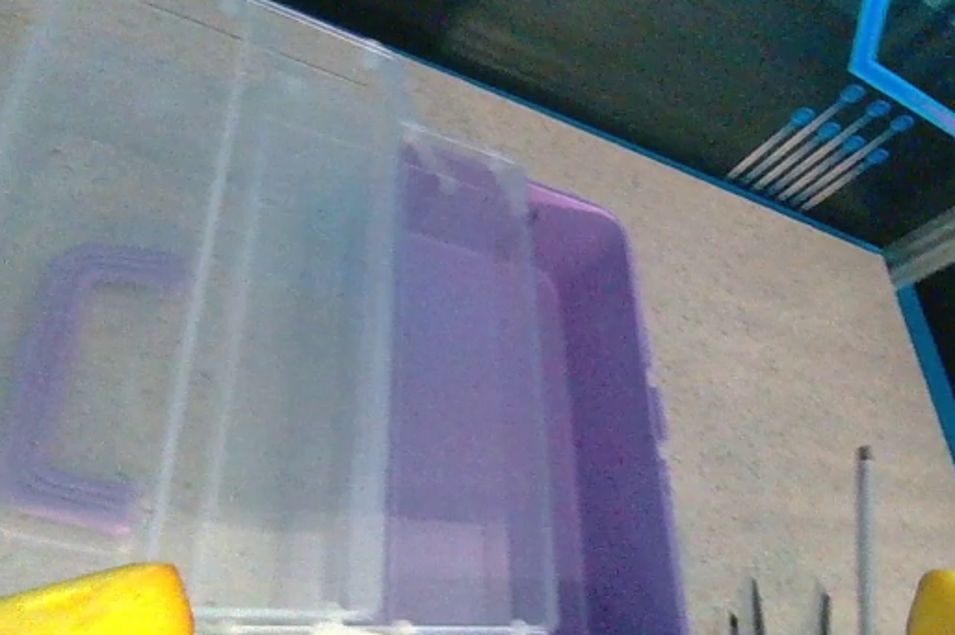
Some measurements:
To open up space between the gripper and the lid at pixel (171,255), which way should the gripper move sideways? right
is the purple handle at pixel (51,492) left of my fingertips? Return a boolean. true
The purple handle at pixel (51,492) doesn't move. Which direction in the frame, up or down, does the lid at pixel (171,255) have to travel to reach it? down
